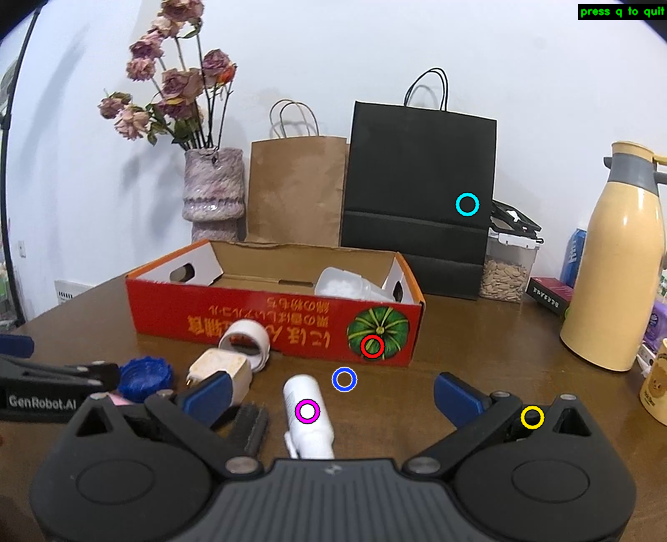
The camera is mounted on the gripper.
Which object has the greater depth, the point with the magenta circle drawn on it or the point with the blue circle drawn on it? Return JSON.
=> {"answer": "point with the blue circle drawn on it"}
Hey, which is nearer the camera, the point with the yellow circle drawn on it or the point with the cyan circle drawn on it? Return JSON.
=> {"answer": "point with the yellow circle drawn on it"}
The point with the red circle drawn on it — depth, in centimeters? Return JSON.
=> {"answer_cm": 30.3}
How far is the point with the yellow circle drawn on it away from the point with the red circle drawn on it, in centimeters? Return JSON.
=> {"answer_cm": 23.0}
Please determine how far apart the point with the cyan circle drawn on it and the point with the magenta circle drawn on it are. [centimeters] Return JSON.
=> {"answer_cm": 43.5}
